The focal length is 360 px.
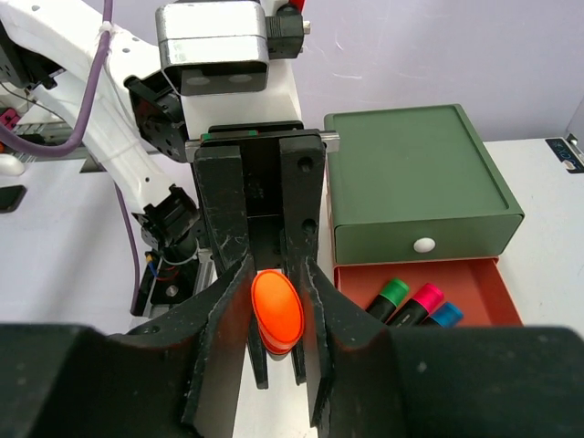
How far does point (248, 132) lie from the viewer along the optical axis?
17.9cm

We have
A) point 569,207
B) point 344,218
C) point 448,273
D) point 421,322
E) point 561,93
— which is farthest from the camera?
point 561,93

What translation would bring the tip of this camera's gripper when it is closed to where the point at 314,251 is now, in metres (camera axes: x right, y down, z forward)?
(0.018, -0.002, 0.038)

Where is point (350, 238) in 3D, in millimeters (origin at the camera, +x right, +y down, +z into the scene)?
(61, 15, 372)

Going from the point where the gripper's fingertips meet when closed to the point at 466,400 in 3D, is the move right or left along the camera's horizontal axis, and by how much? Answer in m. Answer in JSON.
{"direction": "right", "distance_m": 0.021}

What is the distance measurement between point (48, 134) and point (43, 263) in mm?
461

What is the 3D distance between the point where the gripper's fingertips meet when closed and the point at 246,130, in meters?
0.073

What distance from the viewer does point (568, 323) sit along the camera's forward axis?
0.488 metres

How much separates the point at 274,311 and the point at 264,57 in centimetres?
9.4

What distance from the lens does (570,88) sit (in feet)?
2.324

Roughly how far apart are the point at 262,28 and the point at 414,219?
264 mm

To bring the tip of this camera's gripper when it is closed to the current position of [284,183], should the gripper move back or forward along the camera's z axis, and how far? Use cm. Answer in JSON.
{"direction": "forward", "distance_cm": 2.5}

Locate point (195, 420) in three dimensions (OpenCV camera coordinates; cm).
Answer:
(-1.9, 3.9, 7.0)

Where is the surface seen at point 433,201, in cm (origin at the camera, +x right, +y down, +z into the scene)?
(14.6, -2.4, 36.7)

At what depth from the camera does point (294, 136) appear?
0.176 meters

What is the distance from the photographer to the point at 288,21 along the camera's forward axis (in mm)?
140

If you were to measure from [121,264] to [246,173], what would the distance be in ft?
1.768

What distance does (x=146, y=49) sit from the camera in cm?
31.2

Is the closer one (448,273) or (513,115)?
(448,273)

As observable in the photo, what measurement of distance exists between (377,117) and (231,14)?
1.214 feet

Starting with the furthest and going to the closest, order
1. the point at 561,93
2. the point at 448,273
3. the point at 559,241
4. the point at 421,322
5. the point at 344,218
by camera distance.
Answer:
the point at 561,93 > the point at 559,241 > the point at 448,273 > the point at 421,322 > the point at 344,218

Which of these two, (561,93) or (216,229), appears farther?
(561,93)

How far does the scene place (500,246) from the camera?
15.00 inches

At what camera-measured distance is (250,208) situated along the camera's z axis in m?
0.201

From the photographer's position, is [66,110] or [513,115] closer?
[66,110]

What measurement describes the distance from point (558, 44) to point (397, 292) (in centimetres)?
58.2

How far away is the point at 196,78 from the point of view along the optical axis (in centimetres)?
14.5
